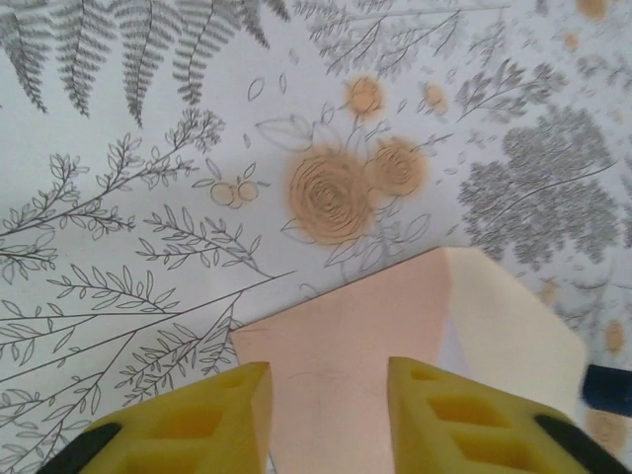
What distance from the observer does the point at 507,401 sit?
69 mm

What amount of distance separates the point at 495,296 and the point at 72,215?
7.77 inches

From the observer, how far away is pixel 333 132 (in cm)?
18.0

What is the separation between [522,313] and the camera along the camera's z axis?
0.211 metres

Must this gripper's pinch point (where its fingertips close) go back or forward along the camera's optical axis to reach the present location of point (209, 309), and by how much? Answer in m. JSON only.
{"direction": "forward", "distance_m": 0.053}

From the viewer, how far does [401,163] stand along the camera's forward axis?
19.4 centimetres

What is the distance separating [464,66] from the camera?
223 millimetres

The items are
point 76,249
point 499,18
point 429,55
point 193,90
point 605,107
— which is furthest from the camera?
point 605,107

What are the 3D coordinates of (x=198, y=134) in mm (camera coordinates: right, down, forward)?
(-48, -41, 154)

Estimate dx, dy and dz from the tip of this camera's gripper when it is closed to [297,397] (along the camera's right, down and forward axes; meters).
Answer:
(-0.010, 0.030, 0.060)

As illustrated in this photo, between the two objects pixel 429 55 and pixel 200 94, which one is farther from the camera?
pixel 429 55

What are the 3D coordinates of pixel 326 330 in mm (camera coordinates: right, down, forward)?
(3, 39, 163)

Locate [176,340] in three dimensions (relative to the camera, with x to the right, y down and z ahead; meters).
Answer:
(-0.052, 0.037, 0.140)

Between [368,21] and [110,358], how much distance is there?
0.195 meters

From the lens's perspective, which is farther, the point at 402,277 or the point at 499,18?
the point at 499,18

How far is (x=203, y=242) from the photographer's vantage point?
0.489 feet

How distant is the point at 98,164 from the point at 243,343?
85mm

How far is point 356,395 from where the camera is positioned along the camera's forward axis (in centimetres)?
16.3

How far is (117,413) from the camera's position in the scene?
2.69 inches

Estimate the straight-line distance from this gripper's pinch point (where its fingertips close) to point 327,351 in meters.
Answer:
0.069

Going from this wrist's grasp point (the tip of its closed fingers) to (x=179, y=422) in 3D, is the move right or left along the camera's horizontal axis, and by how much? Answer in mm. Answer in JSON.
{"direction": "left", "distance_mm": 29}

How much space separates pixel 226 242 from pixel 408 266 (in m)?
0.086

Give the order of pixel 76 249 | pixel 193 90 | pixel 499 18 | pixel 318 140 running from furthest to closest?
pixel 499 18 → pixel 318 140 → pixel 193 90 → pixel 76 249

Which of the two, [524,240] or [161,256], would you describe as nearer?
[161,256]

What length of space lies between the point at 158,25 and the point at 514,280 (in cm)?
21.5

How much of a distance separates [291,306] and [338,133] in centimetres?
8.3

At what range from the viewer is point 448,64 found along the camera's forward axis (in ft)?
0.716
